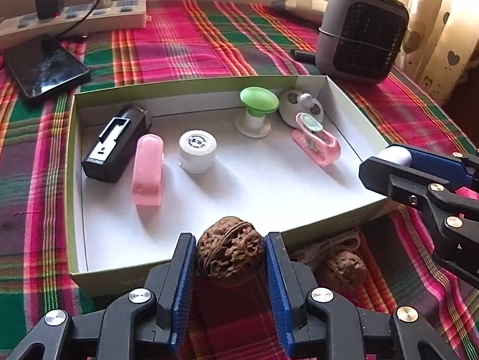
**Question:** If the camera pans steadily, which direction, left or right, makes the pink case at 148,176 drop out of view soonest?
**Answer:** Right.

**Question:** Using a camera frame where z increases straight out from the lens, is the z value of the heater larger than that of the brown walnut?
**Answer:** Yes.

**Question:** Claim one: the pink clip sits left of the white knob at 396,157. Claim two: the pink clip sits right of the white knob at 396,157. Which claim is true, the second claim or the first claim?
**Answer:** The first claim.

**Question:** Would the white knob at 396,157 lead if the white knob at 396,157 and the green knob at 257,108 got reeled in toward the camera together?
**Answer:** Yes.

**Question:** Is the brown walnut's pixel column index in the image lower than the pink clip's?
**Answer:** Yes.

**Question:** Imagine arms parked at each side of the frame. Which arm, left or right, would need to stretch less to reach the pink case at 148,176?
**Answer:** Left.

